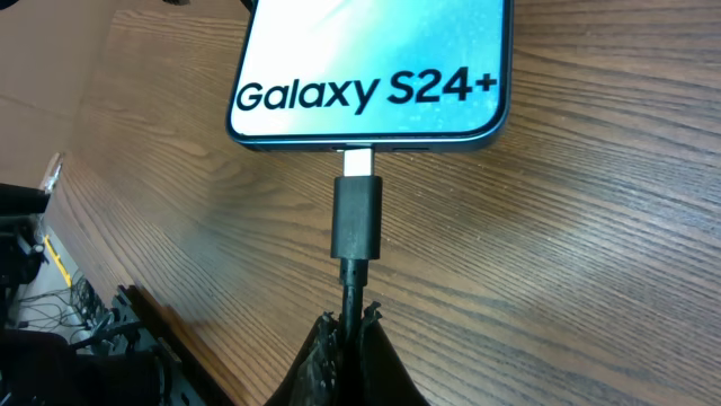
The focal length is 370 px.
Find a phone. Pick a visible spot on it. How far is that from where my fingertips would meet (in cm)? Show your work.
Where the fingertips would meet: pixel (356, 335), depth ≈ 9.5 cm
Phone: pixel (379, 73), depth ≈ 9.1 cm
Forward = object depth − fingertip depth = 9.1 − 9.5 = -0.4 cm
Right of the fingertips ≈ 0.6 cm
Down from the fingertips ≈ -6.6 cm
Total distance = √(forward² + right² + down²) = √((-0.4)² + 0.6² + (-6.6)²) = 6.6 cm
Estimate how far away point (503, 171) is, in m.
0.245
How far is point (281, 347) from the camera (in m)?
0.325
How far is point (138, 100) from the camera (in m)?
0.570
